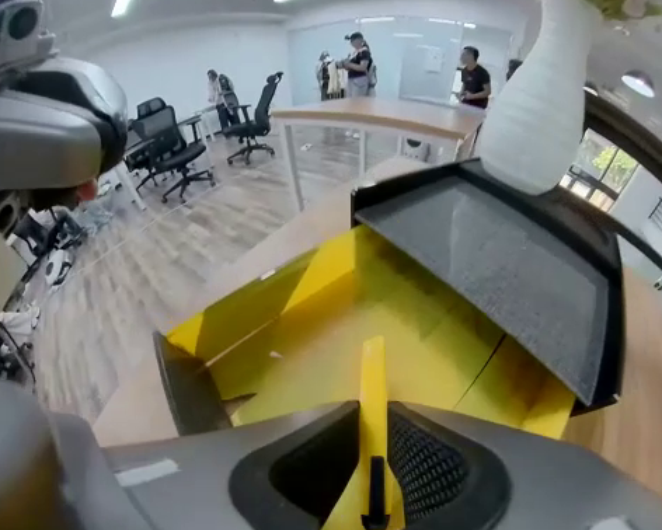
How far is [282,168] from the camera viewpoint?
245.3cm

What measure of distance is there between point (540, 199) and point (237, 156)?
3584 millimetres

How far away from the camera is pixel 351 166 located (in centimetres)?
245.1

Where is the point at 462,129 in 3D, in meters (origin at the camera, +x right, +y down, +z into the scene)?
(0.493, -0.567, 0.688)

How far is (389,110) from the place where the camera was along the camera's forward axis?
0.912m

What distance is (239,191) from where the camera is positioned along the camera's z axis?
2148mm

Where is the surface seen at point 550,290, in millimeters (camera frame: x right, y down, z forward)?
(156, 14, 102)

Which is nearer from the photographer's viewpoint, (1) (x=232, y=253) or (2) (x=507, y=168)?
(2) (x=507, y=168)

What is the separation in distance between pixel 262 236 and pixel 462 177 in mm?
1535

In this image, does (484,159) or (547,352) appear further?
(484,159)

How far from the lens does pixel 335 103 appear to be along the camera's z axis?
113.3 centimetres

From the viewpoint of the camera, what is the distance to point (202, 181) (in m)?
2.468

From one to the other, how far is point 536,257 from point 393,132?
2.804 ft

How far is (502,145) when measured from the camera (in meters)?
0.153

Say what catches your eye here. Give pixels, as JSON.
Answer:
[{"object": "yellow utility knife", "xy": [370, 463]}]

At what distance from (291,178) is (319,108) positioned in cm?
47.8

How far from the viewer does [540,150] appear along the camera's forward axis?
0.124m

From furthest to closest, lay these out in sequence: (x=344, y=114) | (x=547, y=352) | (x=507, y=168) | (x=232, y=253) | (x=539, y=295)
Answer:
(x=232, y=253) > (x=344, y=114) > (x=507, y=168) > (x=539, y=295) > (x=547, y=352)
